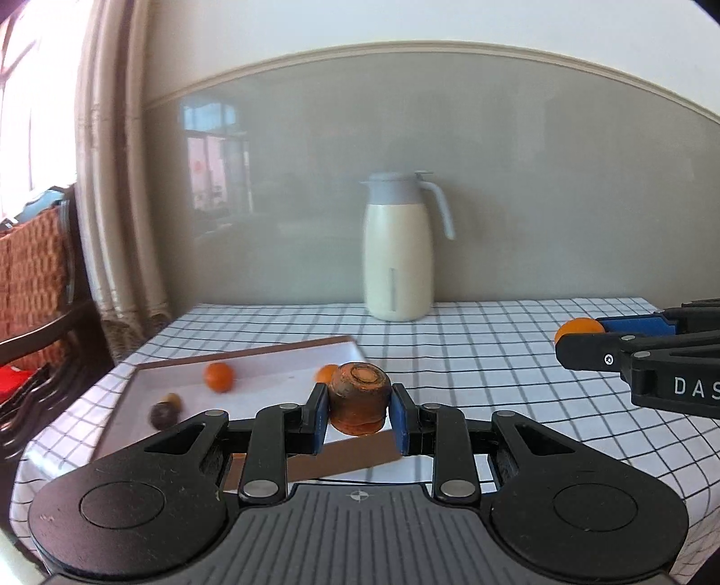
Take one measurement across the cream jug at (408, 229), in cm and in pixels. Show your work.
True span ≈ 26.8 cm
Edges: (408, 321), (409, 174)
Span in the image = √((409 − 408)² + (321 − 174)²) = 147 px
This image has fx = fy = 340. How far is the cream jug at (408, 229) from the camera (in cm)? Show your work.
Depth = focal length × true span ÷ span in the image = 340 × 26.8 ÷ 147 = 62.0 cm
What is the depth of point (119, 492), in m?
0.049
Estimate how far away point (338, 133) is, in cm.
62.8
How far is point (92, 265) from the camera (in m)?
0.629
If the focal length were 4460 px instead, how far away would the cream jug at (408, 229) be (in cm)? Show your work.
Depth = focal length × true span ÷ span in the image = 4460 × 26.8 ÷ 147 = 813.1 cm
